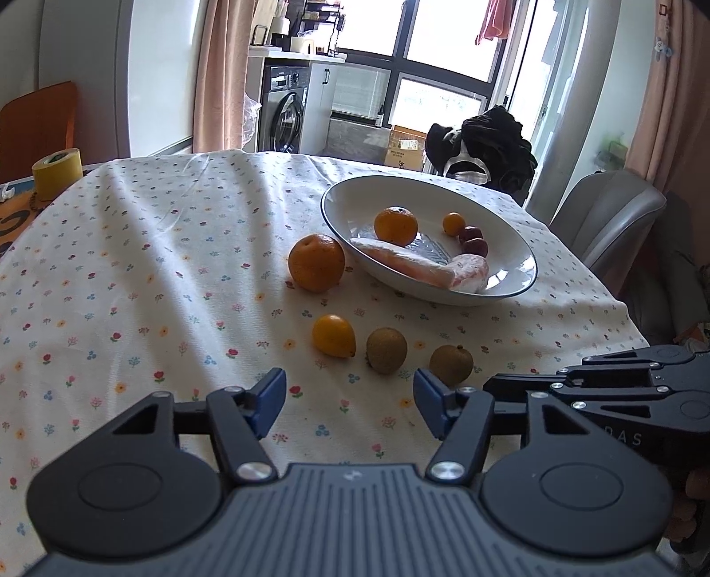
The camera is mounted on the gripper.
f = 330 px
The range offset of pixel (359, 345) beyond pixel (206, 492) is 16 centimeters.
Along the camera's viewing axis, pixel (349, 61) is 226 centimeters out.
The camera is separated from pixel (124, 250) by 23 centimeters.
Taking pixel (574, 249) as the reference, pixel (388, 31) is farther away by 103 centimeters.
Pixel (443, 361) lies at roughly 19 centimeters from the camera.
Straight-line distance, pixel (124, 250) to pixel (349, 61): 281 centimeters.
